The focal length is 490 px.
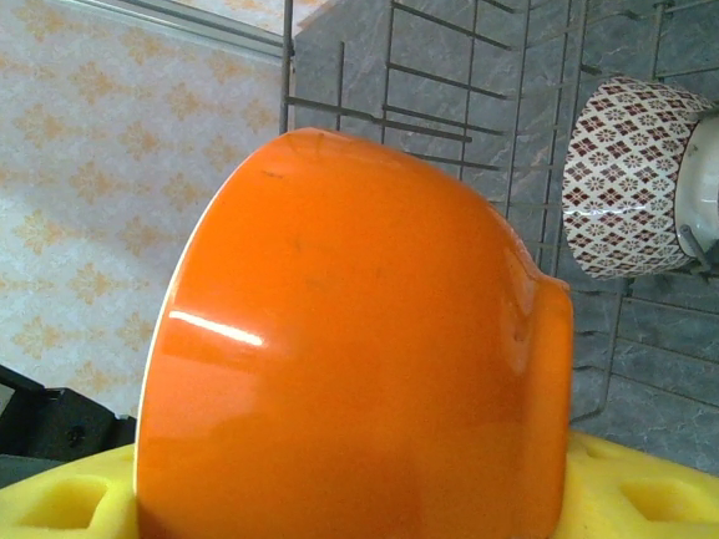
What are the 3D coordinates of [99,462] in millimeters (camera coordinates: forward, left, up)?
(77, 41, -31)

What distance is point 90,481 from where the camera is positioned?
71mm

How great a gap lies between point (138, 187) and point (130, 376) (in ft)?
0.927

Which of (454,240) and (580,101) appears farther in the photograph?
(580,101)

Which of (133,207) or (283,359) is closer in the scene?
(283,359)

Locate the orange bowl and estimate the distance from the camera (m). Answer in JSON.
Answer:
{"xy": [353, 351], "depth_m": 0.067}

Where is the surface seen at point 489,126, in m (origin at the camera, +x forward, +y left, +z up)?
(0.461, -0.124, 0.137)

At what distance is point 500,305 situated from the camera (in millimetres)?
74

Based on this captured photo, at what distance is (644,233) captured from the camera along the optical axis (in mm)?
239

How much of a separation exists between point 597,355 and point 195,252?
37.5 centimetres

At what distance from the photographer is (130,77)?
71.7cm

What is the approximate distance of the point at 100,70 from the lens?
27.32 inches

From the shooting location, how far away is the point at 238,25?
78.0 centimetres

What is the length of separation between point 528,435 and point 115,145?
0.768m

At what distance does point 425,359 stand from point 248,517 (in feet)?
0.105

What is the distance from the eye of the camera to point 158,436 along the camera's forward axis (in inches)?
2.58

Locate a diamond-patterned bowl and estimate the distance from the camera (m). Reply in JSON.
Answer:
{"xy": [626, 177], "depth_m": 0.233}

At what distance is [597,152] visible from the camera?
241mm

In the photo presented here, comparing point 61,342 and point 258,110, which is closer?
point 61,342
